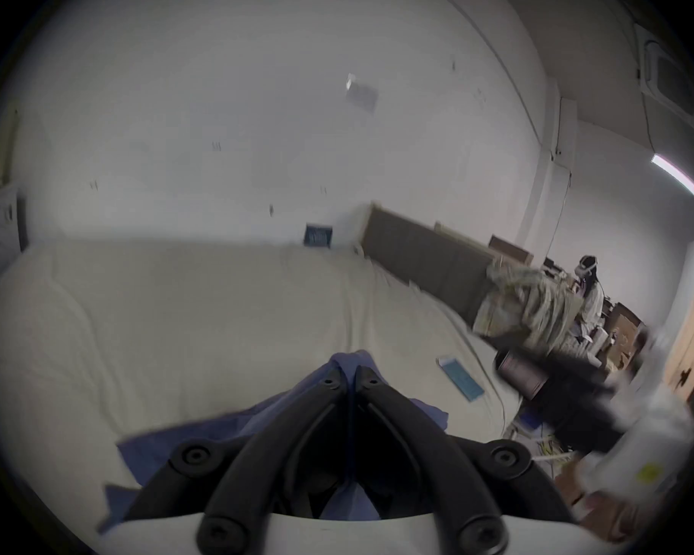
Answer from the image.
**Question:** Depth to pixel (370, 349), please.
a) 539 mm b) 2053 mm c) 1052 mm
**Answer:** a

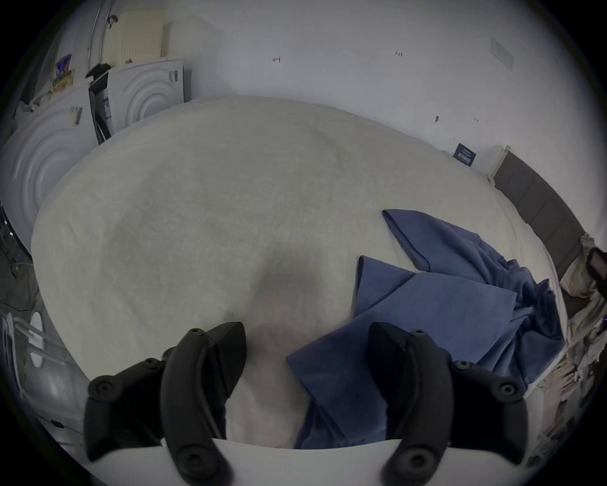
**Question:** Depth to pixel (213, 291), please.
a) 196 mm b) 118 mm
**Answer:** b

